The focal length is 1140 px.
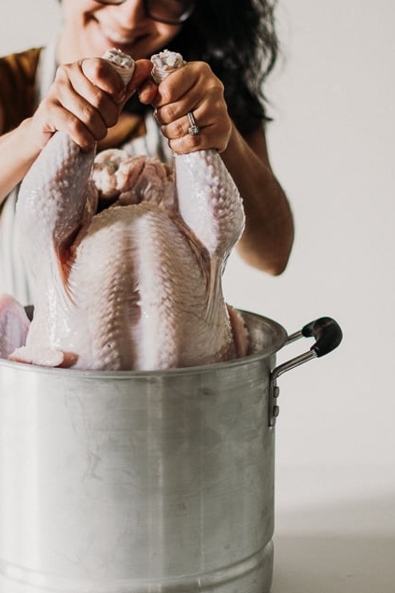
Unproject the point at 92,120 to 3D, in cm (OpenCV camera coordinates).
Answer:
(-8, -14, 88)

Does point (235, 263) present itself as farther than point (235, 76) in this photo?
Yes

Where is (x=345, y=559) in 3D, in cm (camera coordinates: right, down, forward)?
(13, 24, 105)

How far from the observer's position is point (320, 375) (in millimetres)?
2467

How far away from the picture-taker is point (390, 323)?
8.04ft

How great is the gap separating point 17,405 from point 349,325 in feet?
5.41

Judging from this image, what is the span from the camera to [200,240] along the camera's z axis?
3.19 ft

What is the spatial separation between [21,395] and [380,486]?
52 centimetres

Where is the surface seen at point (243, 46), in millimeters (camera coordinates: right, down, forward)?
(64, -353, 1624)

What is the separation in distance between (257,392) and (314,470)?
1.35ft

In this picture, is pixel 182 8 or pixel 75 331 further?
pixel 182 8

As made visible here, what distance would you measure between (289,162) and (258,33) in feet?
2.33

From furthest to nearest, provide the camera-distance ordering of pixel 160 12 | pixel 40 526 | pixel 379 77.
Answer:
1. pixel 379 77
2. pixel 160 12
3. pixel 40 526

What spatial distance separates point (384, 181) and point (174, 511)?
5.35 ft

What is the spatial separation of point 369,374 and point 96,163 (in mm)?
1553

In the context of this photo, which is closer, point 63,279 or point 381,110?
point 63,279

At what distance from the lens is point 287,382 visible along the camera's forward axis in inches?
96.9

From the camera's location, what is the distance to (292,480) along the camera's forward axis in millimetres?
1246

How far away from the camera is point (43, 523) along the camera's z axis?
870 millimetres

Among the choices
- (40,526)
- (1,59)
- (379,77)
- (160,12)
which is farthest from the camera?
(379,77)

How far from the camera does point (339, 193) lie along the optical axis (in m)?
2.39

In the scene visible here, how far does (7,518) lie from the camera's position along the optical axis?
891 mm

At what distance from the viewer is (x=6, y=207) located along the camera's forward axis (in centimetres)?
188
